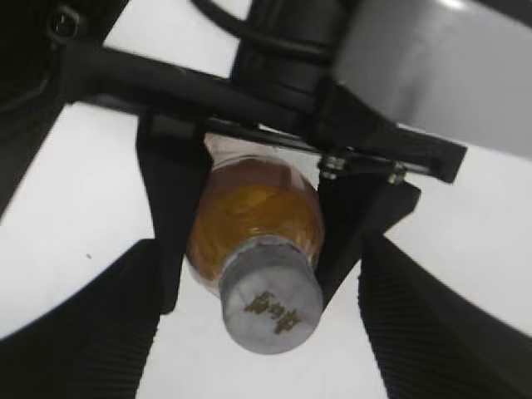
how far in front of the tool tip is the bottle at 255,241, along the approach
15 millimetres
